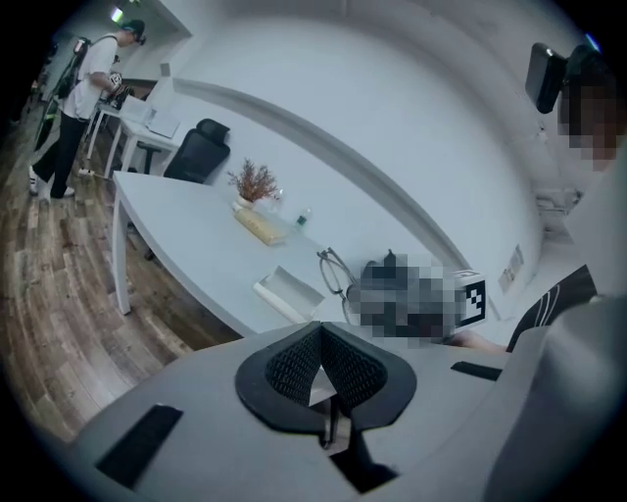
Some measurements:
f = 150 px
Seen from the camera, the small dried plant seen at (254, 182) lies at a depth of 0.628 metres.
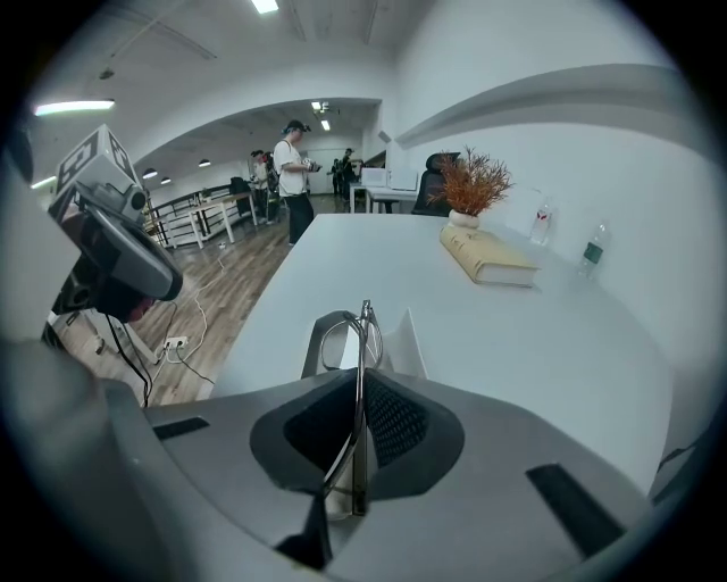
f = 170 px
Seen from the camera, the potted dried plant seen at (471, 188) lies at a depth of 0.380 metres.
